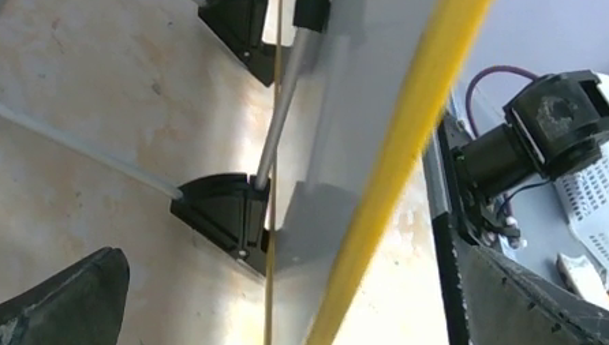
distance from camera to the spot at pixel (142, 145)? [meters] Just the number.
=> 0.271
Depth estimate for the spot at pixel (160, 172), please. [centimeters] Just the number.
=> 27.0
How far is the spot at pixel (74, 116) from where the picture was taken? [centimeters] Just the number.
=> 24.5
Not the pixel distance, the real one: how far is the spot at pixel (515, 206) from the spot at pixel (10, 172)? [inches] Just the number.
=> 24.9
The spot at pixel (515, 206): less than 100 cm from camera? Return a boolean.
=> True
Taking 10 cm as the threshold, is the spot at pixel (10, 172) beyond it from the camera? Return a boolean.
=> True
